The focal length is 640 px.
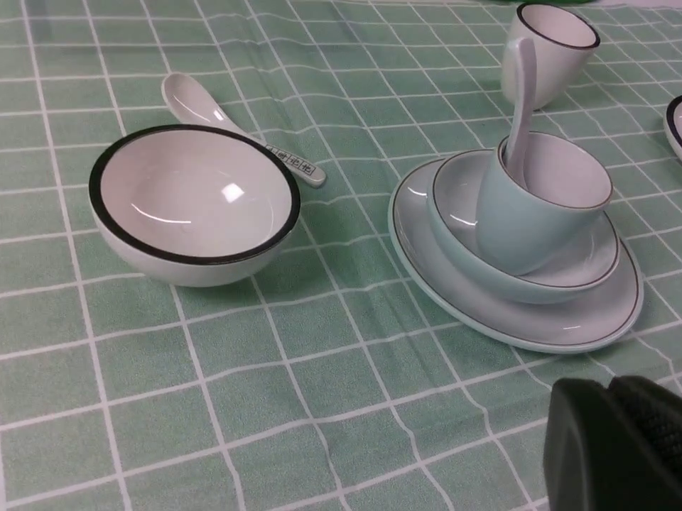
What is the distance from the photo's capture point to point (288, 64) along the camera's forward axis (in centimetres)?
55.0

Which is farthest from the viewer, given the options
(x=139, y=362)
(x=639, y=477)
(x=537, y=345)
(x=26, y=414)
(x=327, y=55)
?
(x=327, y=55)

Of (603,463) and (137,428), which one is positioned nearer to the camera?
(603,463)

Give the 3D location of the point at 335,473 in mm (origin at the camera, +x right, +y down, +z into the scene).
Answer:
(-3, 109, 319)

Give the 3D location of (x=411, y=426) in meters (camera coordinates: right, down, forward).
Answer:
(0.038, 0.094, 0.348)

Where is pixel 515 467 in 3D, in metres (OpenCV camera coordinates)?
(0.094, 0.114, 0.344)

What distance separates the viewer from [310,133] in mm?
499

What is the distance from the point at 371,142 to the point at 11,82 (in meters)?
0.264

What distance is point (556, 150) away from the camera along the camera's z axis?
41.0cm

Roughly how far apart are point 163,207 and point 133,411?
0.392 feet

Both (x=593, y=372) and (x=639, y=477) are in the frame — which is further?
(x=593, y=372)

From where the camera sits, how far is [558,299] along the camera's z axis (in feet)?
1.263

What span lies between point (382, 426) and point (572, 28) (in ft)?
1.378

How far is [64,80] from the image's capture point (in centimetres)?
47.5

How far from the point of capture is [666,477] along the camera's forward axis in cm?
8.6

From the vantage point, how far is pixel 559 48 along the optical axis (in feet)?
1.770

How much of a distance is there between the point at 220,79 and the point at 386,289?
23.2cm

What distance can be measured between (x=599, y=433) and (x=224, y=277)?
0.262 metres

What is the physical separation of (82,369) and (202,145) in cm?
14.9

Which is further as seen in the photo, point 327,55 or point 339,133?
point 327,55

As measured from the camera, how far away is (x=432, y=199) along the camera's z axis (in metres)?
0.404

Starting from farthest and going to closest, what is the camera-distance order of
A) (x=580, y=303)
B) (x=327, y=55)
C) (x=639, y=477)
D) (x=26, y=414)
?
(x=327, y=55) > (x=580, y=303) > (x=26, y=414) > (x=639, y=477)

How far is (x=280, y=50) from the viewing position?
563mm
